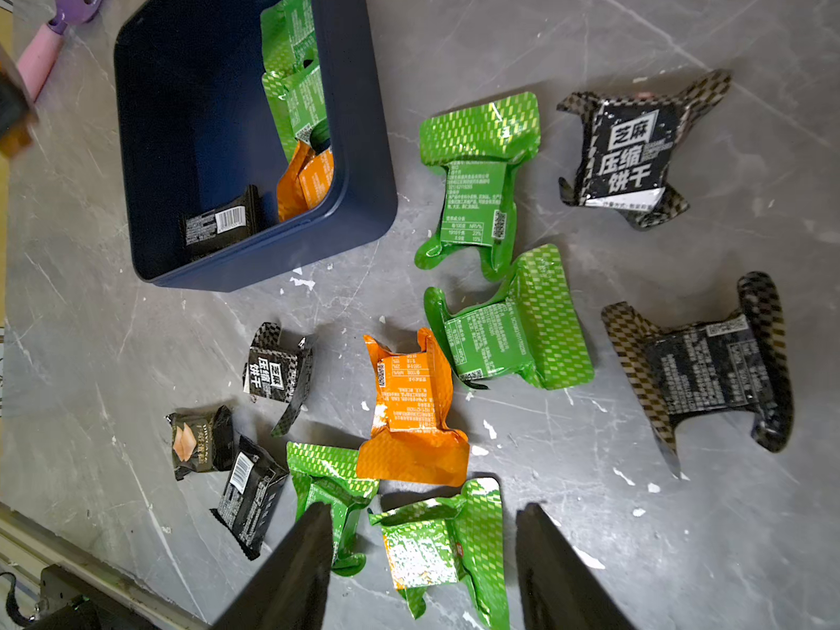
[INFO] the black packet at (x=243, y=511) approach depth from the gripper tips: 11.1 centimeters
[INFO] forward distance from the gripper tips along the gripper's pointing direction to the green cookie packet at (x=440, y=533): 6.5 centimeters
[INFO] the black packet at (x=243, y=511) side relative to gripper (left/right): left
[INFO] required lateral move for the green cookie packet at (x=440, y=533): right
